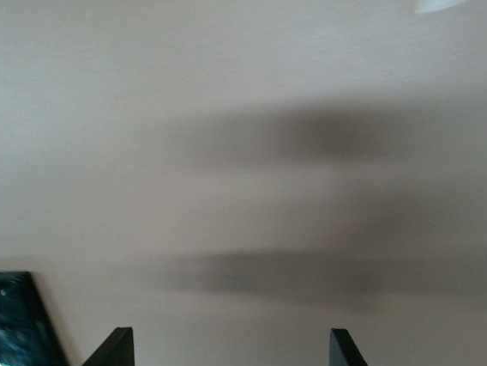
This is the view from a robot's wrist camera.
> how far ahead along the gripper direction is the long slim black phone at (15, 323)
Approx. 4.4 in.
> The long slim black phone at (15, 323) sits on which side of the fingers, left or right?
Left.
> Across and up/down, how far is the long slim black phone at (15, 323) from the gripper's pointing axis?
Left: 7.5 in, down: 1.7 in.
